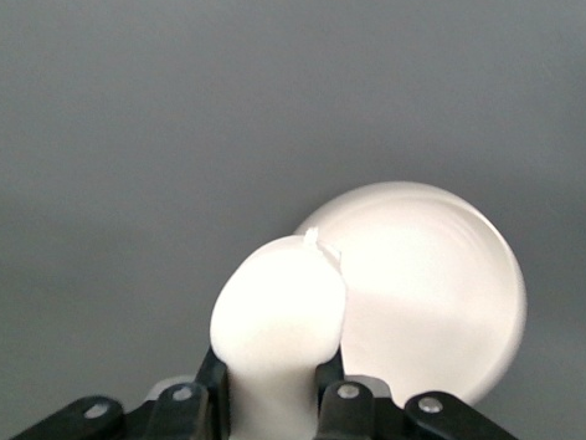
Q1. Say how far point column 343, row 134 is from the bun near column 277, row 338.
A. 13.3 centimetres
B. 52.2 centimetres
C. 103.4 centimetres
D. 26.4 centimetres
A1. D

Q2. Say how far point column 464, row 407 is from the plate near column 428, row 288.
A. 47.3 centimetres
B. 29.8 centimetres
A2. B

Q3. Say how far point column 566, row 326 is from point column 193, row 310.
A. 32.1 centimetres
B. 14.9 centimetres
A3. A

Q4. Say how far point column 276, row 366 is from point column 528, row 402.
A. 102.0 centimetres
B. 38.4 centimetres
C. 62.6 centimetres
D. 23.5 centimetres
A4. B

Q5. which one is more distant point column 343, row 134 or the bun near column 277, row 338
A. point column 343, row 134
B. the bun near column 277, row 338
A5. A

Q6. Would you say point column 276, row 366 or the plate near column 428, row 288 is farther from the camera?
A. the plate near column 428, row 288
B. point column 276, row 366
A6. A

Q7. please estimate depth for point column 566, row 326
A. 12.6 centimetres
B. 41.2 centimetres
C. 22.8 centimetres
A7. B

